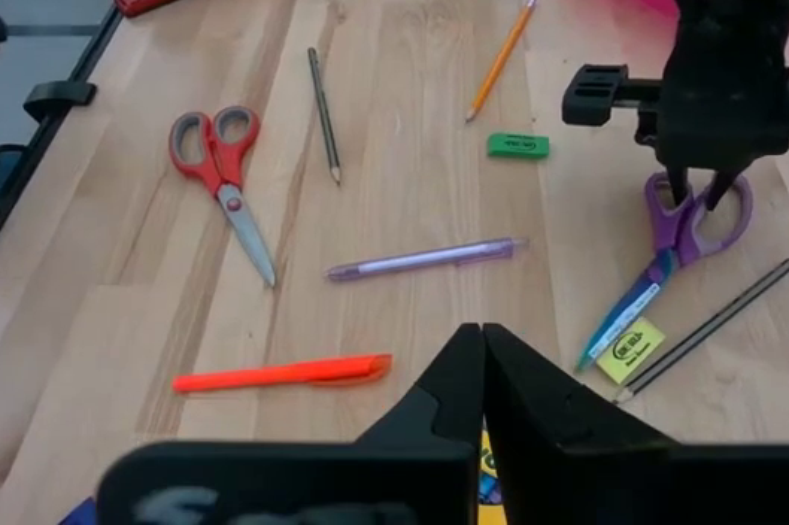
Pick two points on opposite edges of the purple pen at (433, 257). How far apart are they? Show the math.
Physical size ≈ 14.3 cm
Endpoints: (327, 273), (527, 244)
Size in pixels = √((527 − 327)² + (273 − 244)²) = 202 px
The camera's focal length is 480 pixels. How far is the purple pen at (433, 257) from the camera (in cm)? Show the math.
Depth = focal length × physical size ÷ size in pixels = 480 × 14.3 ÷ 202 = 34.0 cm
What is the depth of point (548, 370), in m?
0.080
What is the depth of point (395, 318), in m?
0.321
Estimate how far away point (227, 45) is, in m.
0.476
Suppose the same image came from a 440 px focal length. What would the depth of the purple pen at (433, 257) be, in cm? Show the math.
Depth = focal length × physical size ÷ size in pixels = 440 × 14.3 ÷ 202 = 31.1 cm
